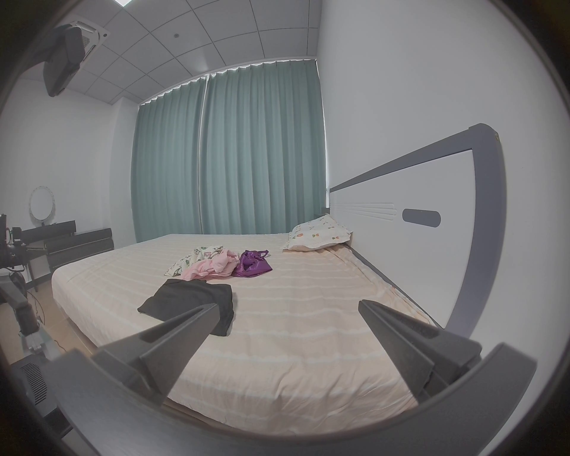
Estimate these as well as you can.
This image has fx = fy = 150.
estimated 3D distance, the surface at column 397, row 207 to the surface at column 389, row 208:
0.047 m.
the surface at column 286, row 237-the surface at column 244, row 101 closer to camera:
The surface at column 286, row 237.
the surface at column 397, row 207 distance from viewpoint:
0.447 m.
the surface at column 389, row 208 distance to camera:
0.493 m.
